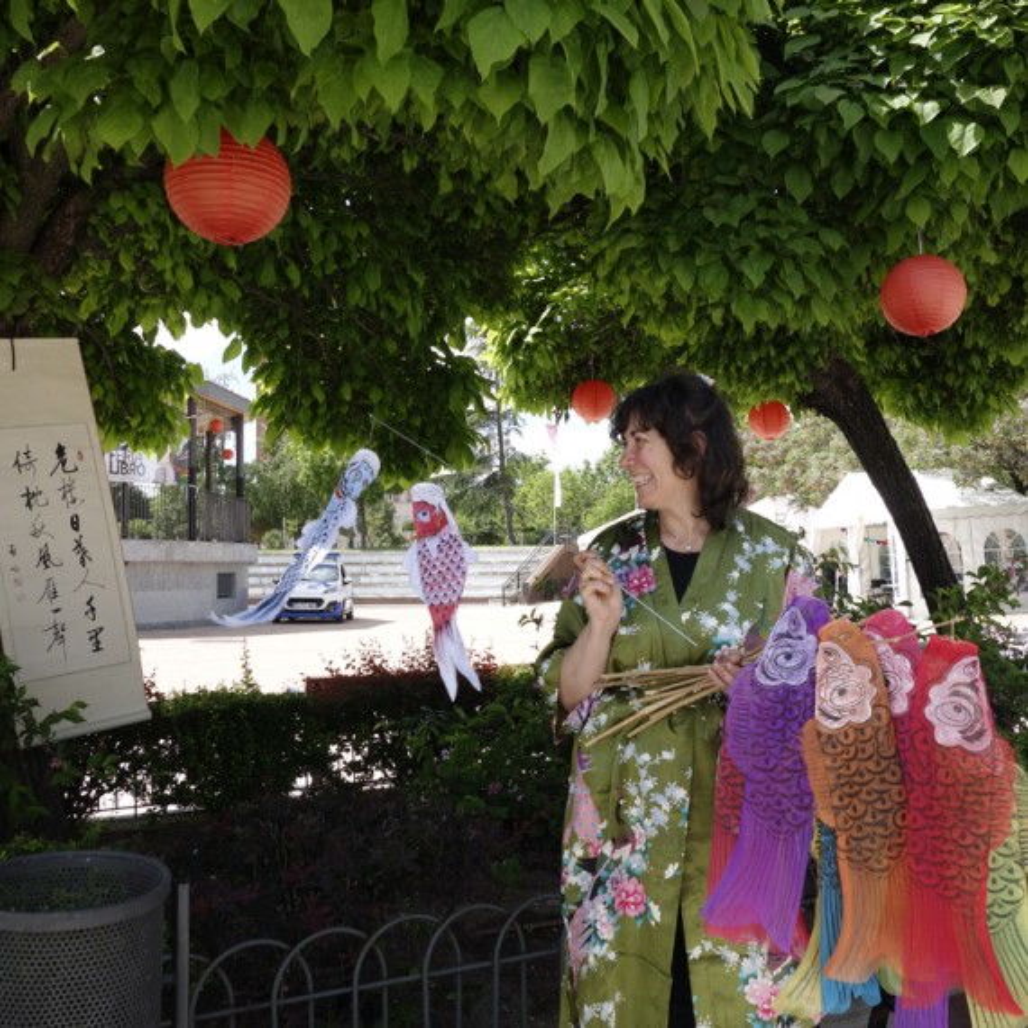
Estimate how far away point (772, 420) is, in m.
7.184
